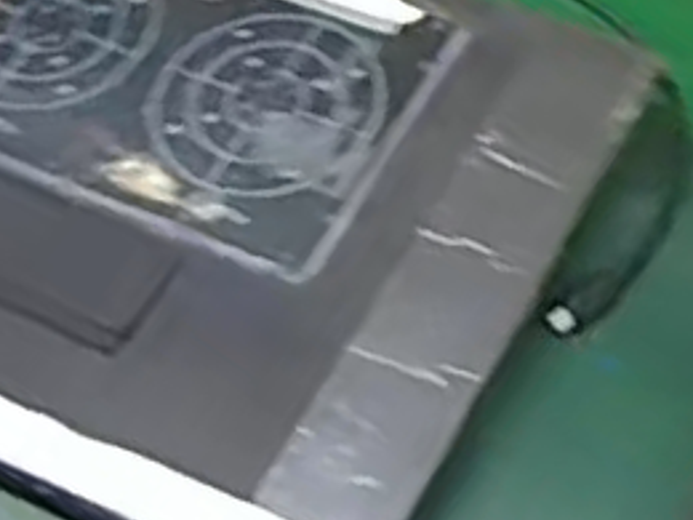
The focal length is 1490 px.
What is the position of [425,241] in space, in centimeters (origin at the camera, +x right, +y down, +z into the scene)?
(2.8, -0.7, 53.4)

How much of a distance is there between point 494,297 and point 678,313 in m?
0.072

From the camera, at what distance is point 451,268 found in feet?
1.739

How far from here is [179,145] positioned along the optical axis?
0.571 meters

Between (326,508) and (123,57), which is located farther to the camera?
(123,57)

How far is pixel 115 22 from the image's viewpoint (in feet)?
2.006

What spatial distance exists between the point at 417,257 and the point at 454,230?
19 millimetres

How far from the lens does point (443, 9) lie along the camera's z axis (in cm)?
59.4

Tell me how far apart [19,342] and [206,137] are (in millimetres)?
106

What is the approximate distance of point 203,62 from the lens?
0.593m

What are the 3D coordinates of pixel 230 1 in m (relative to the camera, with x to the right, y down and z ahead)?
(-0.047, -0.105, 0.610)

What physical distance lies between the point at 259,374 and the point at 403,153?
4.10 inches

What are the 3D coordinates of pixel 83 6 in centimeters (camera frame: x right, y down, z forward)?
(-10.7, -10.4, 61.6)

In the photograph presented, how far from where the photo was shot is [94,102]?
59.1cm

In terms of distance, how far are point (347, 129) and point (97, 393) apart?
0.138m

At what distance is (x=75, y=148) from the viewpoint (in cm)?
57.8

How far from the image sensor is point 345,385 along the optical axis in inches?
20.09

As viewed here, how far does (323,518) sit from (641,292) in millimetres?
152

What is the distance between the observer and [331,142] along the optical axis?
0.564 m

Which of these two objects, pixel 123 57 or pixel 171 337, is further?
pixel 123 57
